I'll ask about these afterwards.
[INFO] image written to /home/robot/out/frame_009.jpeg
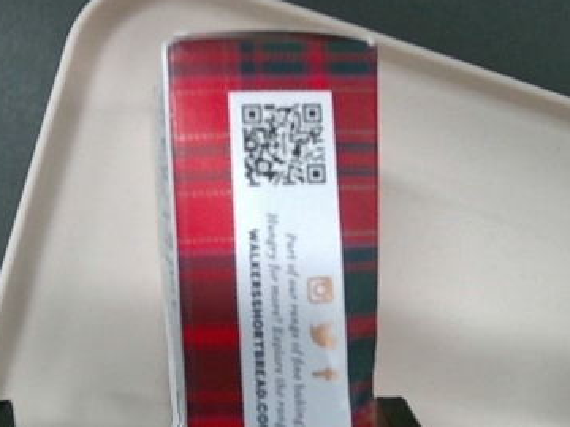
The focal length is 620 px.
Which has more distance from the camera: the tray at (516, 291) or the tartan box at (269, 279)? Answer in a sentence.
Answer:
That would be the tray.
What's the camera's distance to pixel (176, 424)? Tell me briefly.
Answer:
14.6 cm, roughly.
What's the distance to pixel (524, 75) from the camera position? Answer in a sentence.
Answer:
It's roughly 24.0 cm from the lens.
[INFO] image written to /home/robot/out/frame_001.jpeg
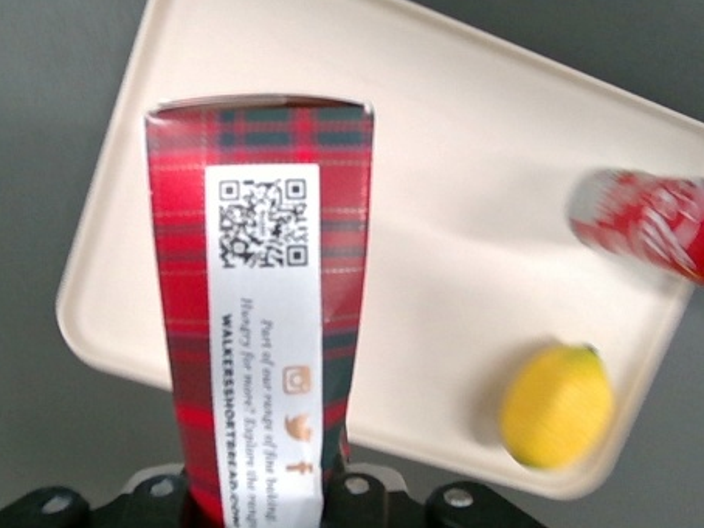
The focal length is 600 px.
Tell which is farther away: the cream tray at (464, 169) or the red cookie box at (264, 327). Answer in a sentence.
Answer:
The cream tray, it's more distant.
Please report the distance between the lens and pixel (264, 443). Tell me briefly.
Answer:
About 10.3 cm.
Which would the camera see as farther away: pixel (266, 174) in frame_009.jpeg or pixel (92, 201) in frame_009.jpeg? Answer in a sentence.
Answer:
Pixel (92, 201) in frame_009.jpeg is deeper.
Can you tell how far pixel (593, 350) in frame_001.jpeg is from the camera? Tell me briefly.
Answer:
Looks like 39.7 cm.
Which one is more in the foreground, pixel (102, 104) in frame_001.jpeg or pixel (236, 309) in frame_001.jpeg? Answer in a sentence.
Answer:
Pixel (236, 309) in frame_001.jpeg is the nearer one.
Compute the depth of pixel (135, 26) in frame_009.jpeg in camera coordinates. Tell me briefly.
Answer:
Maybe 20.6 cm.
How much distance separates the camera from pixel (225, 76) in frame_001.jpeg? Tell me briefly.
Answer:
Approximately 34.6 cm.
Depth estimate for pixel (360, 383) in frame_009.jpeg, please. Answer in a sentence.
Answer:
It's roughly 11.7 cm from the lens.
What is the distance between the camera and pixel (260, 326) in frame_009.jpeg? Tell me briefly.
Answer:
Estimated at 11.3 cm.
